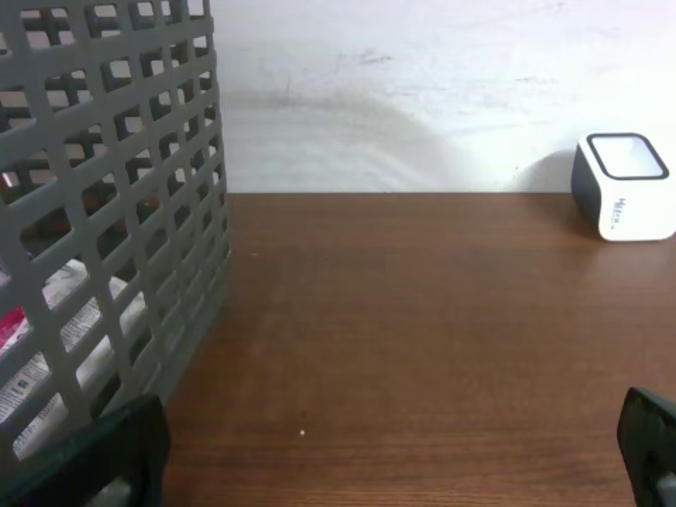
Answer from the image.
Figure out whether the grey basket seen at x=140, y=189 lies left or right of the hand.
Left
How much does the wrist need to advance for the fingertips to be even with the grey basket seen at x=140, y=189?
Approx. 15.7cm
